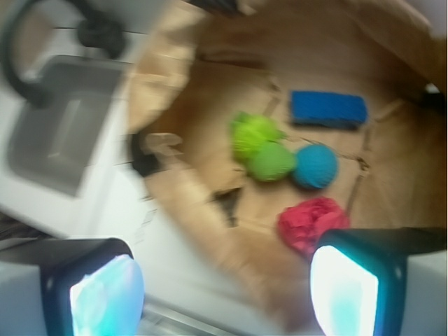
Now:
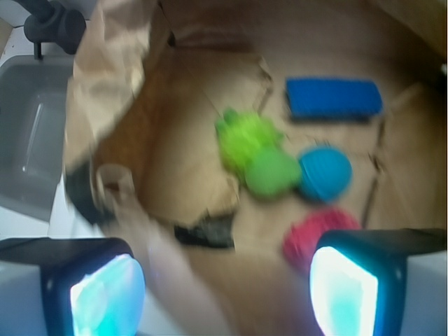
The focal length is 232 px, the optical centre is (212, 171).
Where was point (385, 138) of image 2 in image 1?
[370, 144]
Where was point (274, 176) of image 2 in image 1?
[274, 165]
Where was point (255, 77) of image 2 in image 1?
[264, 88]
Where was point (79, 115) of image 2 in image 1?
[139, 100]
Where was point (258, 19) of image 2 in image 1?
[271, 42]
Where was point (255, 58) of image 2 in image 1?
[265, 73]
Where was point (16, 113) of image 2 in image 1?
[55, 106]
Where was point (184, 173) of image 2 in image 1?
[201, 162]
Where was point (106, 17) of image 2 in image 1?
[161, 35]
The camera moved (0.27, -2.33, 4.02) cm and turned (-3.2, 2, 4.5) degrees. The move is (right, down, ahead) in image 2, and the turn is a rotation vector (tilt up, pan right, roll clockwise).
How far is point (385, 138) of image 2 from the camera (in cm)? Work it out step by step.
Match in image 1: (370, 144)
Lens distortion: too large to triangulate
Depth by eye ≈ 17.5 cm
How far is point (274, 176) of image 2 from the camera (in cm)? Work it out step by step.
Match in image 1: (274, 165)
Lens distortion: small
Without the rotation = (274, 165) rotated by (3.2, -2, -4.5) degrees = (264, 148)
Parallax in y = 148 − 176 = -28 px
Pixels from centre = 148 − 171 = -23 px
Depth = (focal length × move down − pixels from centre × move ahead) ÷ parallax = (232 × (-2.33) − (-23) × 4.02) ÷ (-28) = (-540.56 − (-92.46)) ÷ (-28) = -448.1 ÷ (-28) = 16.0 cm
